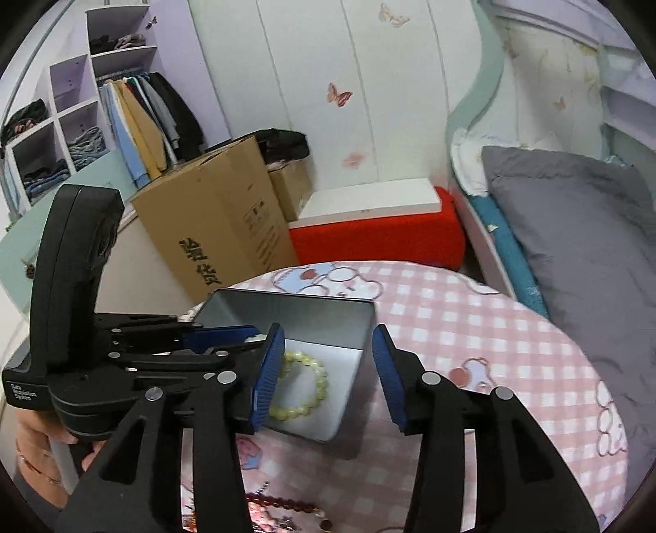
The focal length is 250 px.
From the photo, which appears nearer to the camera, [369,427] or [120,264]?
[369,427]

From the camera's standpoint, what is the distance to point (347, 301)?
16.5 centimetres

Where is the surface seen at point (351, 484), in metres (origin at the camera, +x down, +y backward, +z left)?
(0.143, -0.122, -0.017)

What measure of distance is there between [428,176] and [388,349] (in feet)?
4.279

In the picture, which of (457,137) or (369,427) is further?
(457,137)

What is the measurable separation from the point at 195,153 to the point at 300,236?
28.53 inches

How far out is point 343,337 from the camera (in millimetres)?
197

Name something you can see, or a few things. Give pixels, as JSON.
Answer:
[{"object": "bracelet", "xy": [299, 386]}, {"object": "dark red bead string", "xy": [283, 502]}]

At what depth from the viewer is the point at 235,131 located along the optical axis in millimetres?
1182

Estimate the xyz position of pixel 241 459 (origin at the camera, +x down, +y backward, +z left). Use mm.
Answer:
(148, -147, 65)

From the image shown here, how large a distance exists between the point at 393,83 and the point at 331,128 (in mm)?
384

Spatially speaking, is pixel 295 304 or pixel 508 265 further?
pixel 508 265

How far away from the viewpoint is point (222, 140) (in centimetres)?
116.3

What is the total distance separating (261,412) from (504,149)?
1.170 metres

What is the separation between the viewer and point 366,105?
3.329ft

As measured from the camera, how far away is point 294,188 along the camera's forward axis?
1116mm

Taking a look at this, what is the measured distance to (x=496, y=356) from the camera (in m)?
0.163

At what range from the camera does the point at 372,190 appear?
1.184 meters
